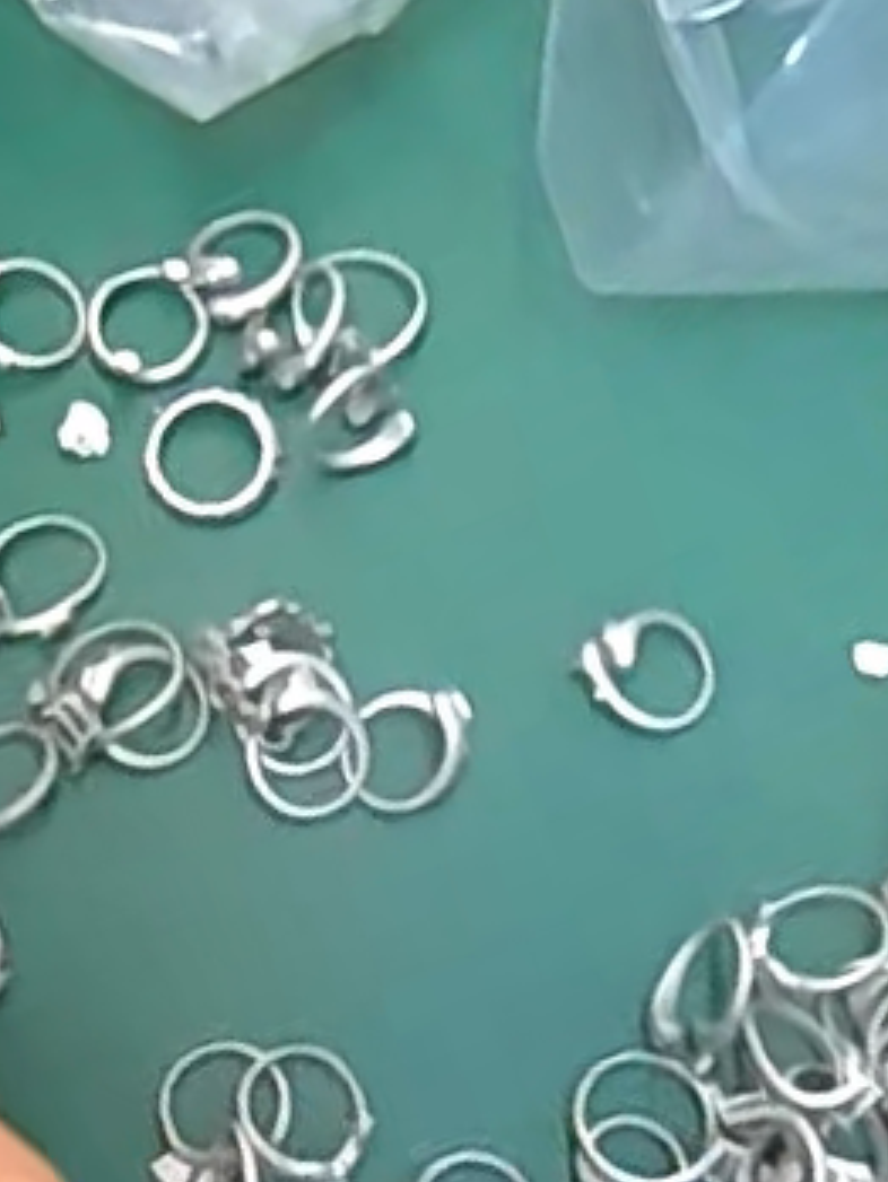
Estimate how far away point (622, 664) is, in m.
0.318
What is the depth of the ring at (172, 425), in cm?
33.1
